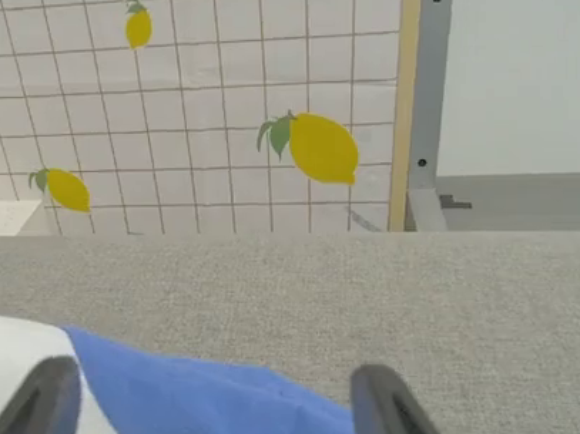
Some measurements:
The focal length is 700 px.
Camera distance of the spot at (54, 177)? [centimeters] About 92.4 centimeters
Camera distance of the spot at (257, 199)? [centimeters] About 92.1 centimeters
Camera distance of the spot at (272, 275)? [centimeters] About 34.5 centimeters
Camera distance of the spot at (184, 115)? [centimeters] About 87.3 centimeters
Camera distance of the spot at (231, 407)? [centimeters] About 20.8 centimeters
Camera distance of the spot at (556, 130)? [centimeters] About 105.1 centimeters
